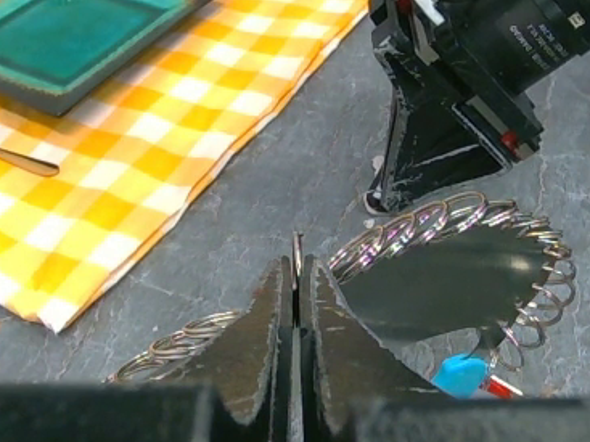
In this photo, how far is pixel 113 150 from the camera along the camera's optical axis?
0.421 metres

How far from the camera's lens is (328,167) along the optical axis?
1.344 feet

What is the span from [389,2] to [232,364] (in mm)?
241

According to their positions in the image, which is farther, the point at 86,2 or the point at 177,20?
the point at 86,2

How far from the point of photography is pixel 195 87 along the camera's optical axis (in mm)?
464

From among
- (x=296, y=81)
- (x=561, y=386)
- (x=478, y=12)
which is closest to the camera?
(x=478, y=12)

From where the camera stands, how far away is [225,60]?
48.7cm

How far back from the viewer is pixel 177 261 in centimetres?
36.3

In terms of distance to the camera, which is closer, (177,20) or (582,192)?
(582,192)

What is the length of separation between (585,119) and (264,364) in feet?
1.349

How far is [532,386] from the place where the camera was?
0.302 meters

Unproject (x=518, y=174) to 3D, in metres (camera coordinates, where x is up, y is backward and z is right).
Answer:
(0.030, -0.397, 0.142)

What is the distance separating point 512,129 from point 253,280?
0.518 ft

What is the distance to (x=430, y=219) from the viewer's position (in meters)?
0.167

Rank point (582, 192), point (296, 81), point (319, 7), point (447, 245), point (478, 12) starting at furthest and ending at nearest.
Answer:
point (319, 7), point (296, 81), point (582, 192), point (478, 12), point (447, 245)

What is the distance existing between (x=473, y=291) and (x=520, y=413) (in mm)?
165

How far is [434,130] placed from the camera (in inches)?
12.65

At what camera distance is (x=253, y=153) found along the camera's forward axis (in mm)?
421

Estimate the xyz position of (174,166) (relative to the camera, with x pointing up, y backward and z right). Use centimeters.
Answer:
(3.6, -40.8, -7.8)

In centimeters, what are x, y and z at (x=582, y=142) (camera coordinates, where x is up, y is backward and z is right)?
(5.3, -41.6, 19.3)

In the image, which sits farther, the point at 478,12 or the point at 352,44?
the point at 352,44

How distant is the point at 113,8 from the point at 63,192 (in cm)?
21.1

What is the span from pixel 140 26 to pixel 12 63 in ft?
0.340
